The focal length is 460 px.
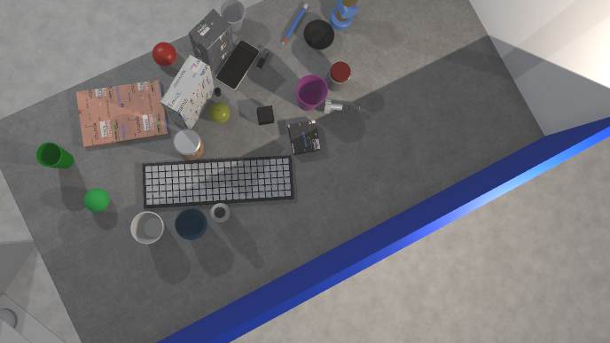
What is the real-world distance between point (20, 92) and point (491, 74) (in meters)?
1.924

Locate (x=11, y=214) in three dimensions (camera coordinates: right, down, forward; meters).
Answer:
(-1.273, 0.188, 1.929)

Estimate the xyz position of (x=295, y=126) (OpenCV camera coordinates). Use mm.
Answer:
(-29, -134, 1366)

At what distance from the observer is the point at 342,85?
1.370m

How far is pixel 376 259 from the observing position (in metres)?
1.001

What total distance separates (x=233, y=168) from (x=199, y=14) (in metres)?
1.125

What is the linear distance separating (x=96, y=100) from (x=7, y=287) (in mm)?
1124

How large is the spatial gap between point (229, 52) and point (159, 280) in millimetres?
704

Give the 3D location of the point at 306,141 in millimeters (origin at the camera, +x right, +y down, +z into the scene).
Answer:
(2, -89, 1365)

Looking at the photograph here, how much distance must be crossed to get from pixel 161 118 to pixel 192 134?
15.3 cm

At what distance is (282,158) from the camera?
4.475 ft

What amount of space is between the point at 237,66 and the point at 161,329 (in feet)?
2.601

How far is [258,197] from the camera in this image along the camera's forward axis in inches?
52.68

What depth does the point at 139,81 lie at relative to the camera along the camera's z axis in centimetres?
134.7

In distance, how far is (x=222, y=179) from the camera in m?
1.330

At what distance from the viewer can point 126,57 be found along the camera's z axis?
2.075 metres

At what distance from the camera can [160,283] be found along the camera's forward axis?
4.230ft

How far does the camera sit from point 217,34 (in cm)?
122.3
